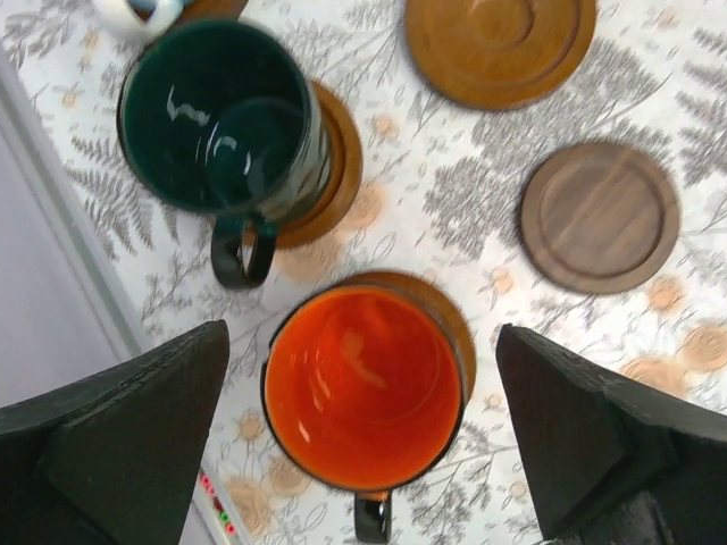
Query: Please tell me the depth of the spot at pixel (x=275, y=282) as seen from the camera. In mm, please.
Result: 307 mm or so.
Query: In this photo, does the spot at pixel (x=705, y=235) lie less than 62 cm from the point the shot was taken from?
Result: Yes.
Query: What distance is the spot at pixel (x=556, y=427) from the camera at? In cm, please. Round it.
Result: Around 11 cm.
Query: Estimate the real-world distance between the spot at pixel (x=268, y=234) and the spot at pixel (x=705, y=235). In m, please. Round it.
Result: Approximately 0.25 m.
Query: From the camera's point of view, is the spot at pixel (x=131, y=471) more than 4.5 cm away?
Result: Yes.
